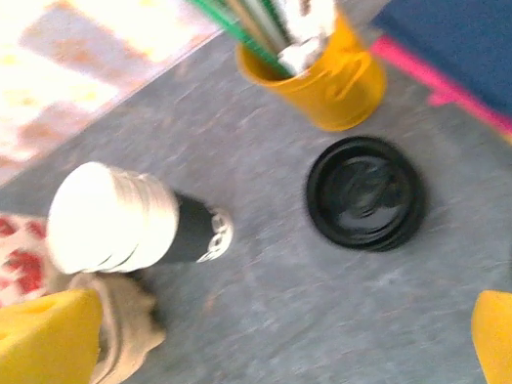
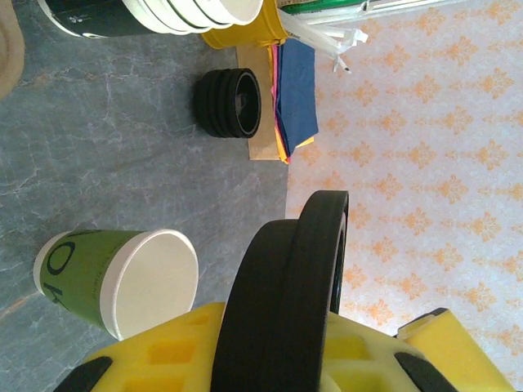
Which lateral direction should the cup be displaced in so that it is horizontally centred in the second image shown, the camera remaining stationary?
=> right
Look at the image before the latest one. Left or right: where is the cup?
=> right
